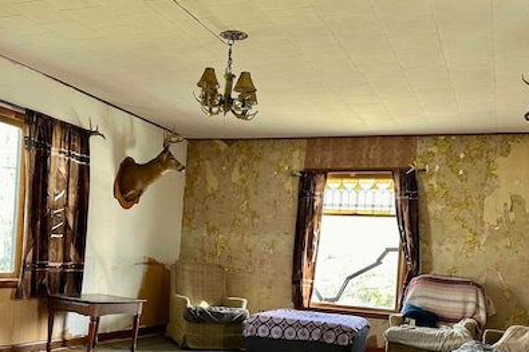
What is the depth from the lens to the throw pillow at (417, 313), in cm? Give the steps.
Edge pixels: (401, 309), (437, 324)
True size across the view ≈ 40.1 cm
Size in pixels = √((437 - 401)² + (324 - 309)²) = 39 px
Focal length ≈ 630 px
Distance from the camera = focal length · true size / size in pixels = 630 · 40.1 / 39 = 647.8 cm
